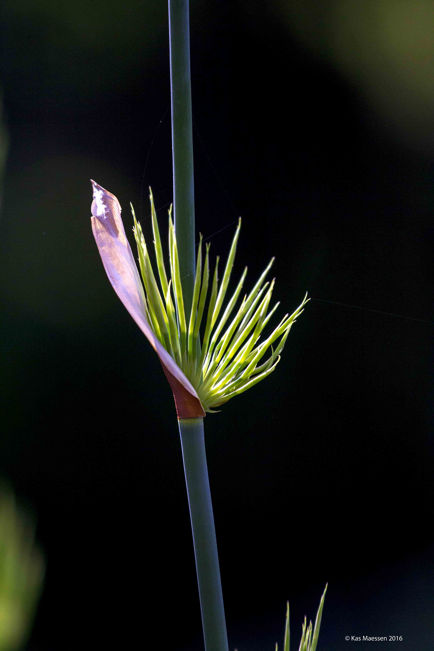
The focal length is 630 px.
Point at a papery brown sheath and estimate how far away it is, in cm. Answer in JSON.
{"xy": [136, 292], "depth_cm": 13.5}
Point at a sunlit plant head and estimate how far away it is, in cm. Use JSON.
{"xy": [207, 312], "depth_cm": 16.3}
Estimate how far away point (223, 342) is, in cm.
15.7
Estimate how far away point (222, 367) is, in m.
0.156
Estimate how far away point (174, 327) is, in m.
0.148
